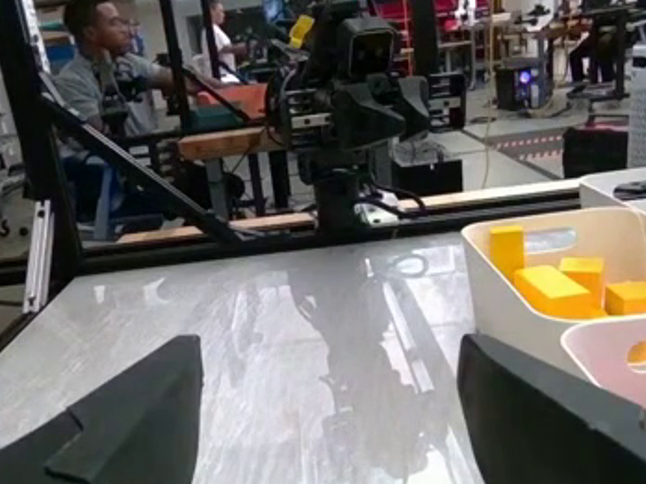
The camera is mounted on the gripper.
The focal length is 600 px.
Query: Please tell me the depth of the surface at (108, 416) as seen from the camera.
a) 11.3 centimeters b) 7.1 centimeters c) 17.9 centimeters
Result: b
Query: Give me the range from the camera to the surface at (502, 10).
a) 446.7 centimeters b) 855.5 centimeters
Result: a
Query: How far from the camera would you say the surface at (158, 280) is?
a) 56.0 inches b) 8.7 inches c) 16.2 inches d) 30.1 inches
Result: d
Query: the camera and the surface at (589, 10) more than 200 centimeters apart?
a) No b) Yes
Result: b
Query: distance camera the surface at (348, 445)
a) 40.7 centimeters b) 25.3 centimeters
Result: a
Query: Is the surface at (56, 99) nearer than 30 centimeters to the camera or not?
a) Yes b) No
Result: b
